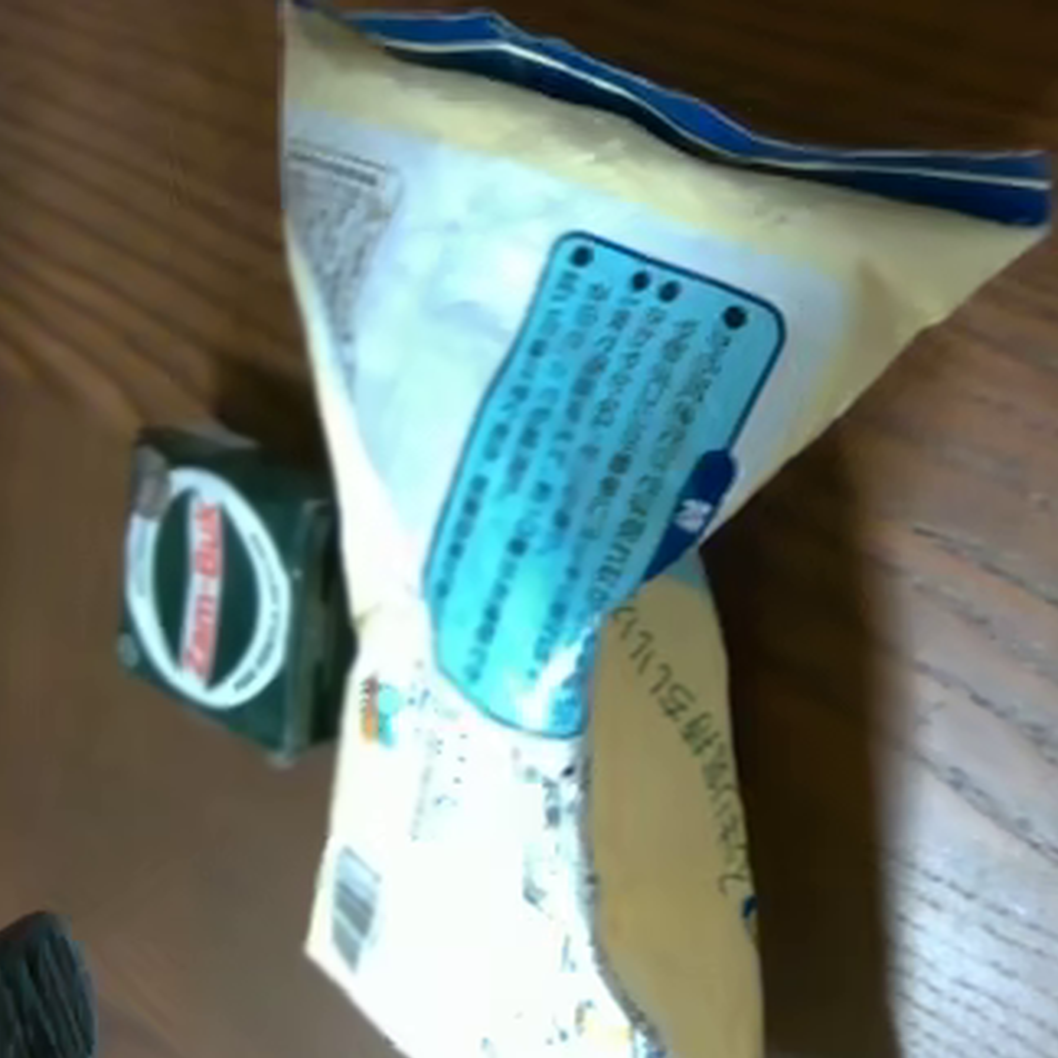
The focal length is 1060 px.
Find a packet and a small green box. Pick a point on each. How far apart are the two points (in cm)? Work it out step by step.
Packet: pixel (618, 282), depth ≈ 12.6 cm
Small green box: pixel (236, 638), depth ≈ 24.2 cm
Offset across the image ≈ 9.6 cm
Depth offset = 24.2 − 12.6 = 11.6 cm
Straight-line distance = √(offset across the image² + depth offset²) = √(9.6² + 11.6²) = 15.1 cm
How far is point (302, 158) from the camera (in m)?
0.163
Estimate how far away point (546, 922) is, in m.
0.155
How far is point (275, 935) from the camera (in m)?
0.293
